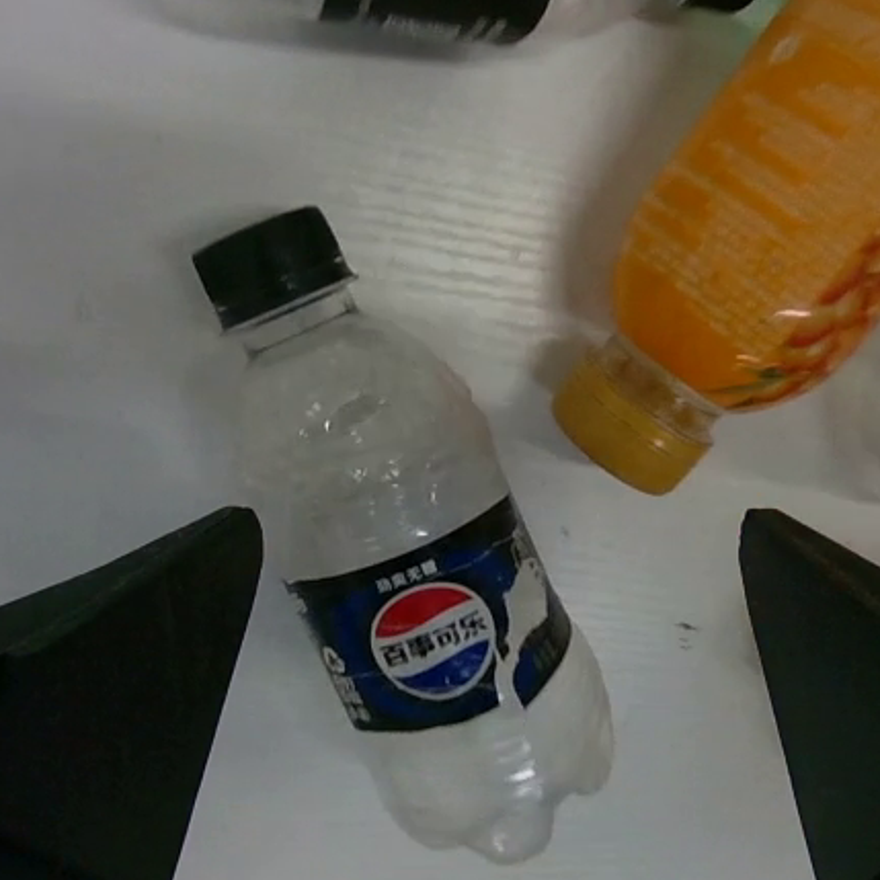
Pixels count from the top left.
Which is more compact in actual size, the yellow cap at (608, 411) or the labelled bottle at (462, 667)?
a: the labelled bottle b: the yellow cap
b
Keeping the labelled bottle at (462, 667) where it is, which way must the yellow cap at (608, 411) be moved to reach it, right or left?
a: left b: right
a
Given that the labelled bottle at (462, 667) won't move, must the orange bottle at (872, 120) go left or right to reach it?
a: right b: left
b
